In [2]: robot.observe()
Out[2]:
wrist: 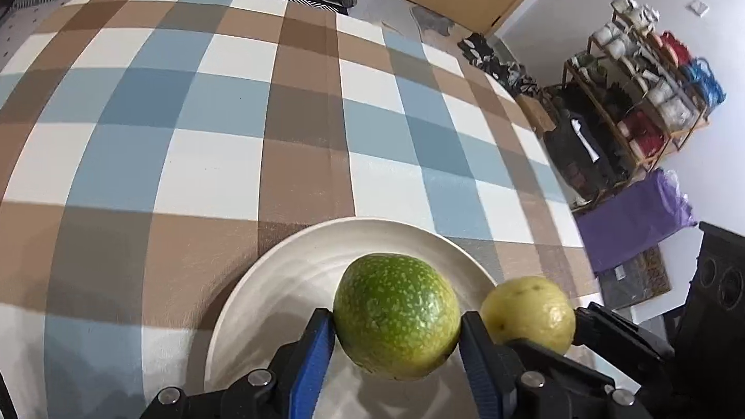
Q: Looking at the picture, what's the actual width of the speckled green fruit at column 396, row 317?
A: 4.7 cm
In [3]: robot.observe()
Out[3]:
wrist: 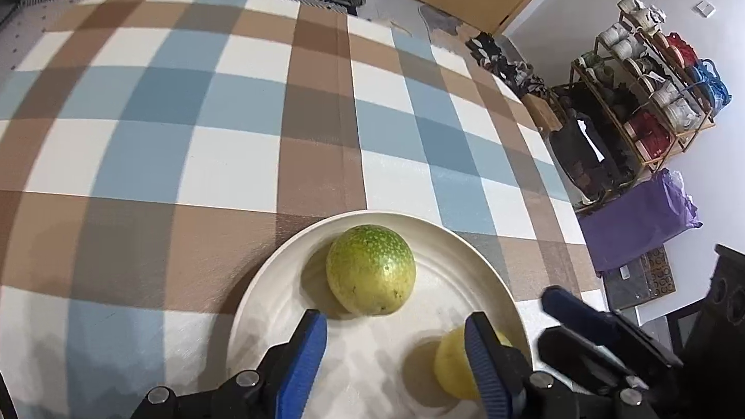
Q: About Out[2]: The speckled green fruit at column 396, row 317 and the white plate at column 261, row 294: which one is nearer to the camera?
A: the speckled green fruit
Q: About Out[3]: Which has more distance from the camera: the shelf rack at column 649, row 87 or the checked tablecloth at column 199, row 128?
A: the shelf rack
